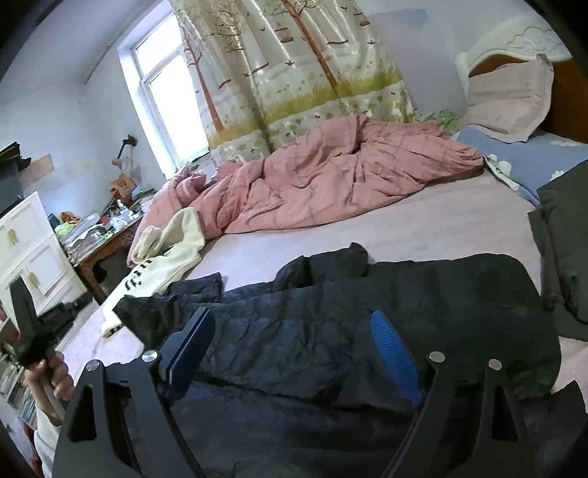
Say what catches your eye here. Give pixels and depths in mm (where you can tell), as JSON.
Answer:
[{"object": "pink bed sheet", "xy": [422, 224], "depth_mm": 389}, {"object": "blue pillow", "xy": [525, 165]}, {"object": "crumpled black jacket", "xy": [441, 294], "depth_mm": 223}, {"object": "dark green folded garment", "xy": [566, 239]}]

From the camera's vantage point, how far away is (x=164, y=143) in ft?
5.099

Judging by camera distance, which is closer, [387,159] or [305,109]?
[387,159]

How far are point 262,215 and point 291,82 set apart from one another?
0.799 m

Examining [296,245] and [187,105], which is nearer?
[296,245]

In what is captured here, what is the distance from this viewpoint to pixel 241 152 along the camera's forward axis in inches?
46.32

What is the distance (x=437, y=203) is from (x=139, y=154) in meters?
2.065

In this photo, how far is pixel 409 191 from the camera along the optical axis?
1.604 feet

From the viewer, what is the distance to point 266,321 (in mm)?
309

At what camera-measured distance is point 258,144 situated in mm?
1159

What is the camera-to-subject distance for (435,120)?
2.986ft

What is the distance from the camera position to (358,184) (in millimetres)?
534

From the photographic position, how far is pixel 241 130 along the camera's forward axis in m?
1.110

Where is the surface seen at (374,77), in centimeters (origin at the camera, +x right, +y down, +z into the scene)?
(41.9, -88.0, 85.9)

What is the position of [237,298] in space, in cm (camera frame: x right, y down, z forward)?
(-10.2, 9.3, 39.9)

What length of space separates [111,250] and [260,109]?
134.7cm

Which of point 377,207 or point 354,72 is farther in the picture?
point 354,72

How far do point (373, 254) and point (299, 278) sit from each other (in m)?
0.140
